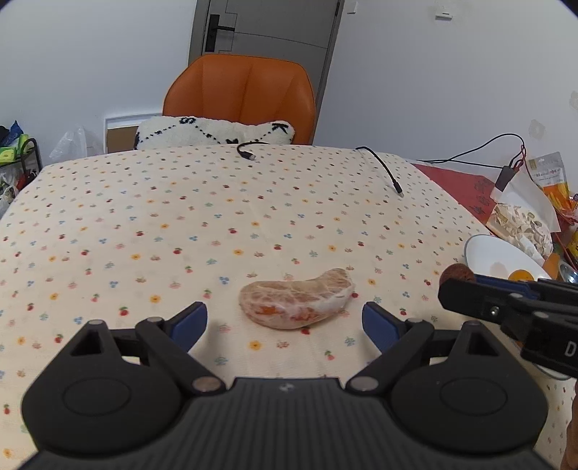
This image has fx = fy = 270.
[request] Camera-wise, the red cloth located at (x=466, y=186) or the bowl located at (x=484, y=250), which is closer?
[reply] the bowl
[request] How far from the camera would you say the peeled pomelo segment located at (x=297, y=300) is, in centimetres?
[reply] roughly 17.1cm
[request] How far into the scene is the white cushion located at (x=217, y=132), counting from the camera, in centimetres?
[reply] roughly 70.4cm
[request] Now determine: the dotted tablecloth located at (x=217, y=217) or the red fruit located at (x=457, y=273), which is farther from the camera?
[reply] the dotted tablecloth
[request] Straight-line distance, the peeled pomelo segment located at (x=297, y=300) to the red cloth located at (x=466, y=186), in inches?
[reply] roughly 23.4in
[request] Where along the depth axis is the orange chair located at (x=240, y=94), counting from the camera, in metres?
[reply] roughly 0.765m
